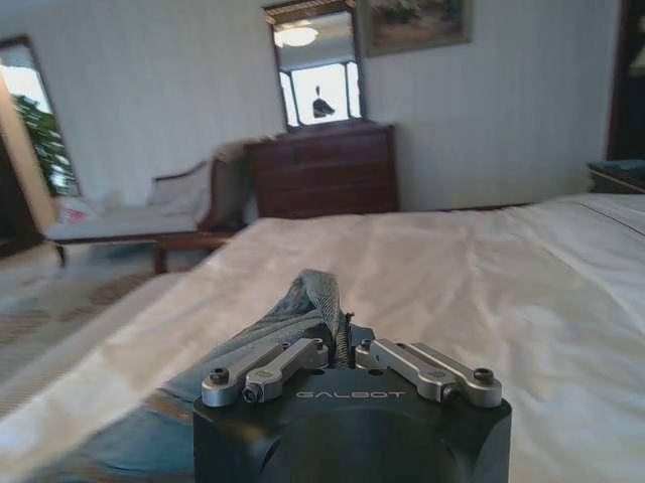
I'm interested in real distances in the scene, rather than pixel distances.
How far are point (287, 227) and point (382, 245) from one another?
17.30 inches

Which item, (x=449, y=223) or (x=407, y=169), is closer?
(x=449, y=223)

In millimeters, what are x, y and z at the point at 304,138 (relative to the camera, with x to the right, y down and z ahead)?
(-99, -810, 3017)

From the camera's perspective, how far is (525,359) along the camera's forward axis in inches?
24.60

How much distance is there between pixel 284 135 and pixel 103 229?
1.764 meters

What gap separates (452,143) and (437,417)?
3.479 metres

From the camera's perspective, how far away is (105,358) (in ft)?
2.557

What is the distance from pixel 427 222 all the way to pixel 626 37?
2.573 metres

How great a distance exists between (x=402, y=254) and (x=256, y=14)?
9.671 feet

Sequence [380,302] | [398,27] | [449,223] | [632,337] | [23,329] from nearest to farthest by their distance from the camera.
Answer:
[632,337] < [380,302] < [449,223] < [23,329] < [398,27]

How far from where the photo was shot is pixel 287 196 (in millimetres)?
3188

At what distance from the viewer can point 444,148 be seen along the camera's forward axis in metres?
3.310

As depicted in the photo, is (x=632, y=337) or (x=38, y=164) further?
(x=38, y=164)

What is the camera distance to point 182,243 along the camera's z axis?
182.9 centimetres

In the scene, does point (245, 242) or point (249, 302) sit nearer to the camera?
point (249, 302)

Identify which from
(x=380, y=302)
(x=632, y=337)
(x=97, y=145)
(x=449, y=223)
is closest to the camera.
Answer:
(x=632, y=337)

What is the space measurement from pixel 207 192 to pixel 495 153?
2360 millimetres

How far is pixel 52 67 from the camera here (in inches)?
147.76

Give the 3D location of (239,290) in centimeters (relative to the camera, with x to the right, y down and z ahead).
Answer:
(-20.9, 12.4, 105.4)

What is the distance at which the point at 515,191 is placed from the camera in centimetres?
331.4

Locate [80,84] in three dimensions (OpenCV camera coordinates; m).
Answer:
(-2.285, -1.542, 3.754)

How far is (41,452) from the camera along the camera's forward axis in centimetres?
57.5

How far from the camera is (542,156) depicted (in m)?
3.181
